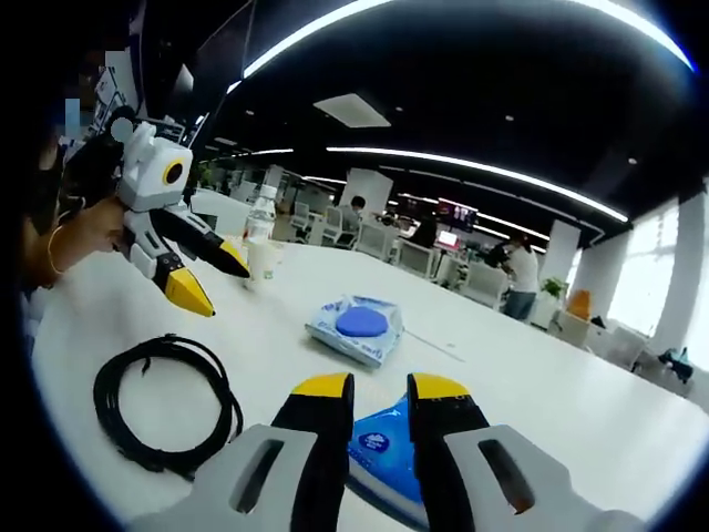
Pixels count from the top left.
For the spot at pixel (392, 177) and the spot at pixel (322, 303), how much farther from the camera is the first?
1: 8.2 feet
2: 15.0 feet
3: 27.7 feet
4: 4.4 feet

2

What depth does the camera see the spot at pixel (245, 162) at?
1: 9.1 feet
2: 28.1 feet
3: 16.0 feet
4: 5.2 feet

3

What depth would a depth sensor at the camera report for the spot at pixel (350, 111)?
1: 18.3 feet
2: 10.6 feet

2

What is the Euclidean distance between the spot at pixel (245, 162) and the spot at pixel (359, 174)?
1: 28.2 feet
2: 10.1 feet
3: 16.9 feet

2

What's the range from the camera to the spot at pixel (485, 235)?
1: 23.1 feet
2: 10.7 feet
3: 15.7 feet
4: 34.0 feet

3

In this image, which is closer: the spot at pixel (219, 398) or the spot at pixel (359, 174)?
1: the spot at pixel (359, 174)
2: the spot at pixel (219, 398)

2

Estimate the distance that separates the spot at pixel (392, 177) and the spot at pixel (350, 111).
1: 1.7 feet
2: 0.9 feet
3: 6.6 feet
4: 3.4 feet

3

